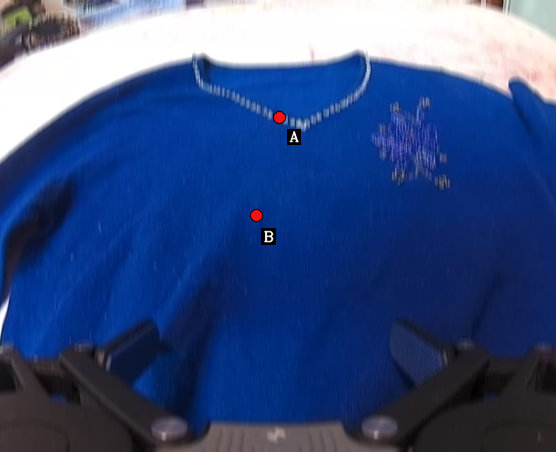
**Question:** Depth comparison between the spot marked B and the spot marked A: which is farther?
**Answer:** The spot marked A.

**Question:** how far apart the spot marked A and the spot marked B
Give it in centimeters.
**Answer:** 11.3 cm.

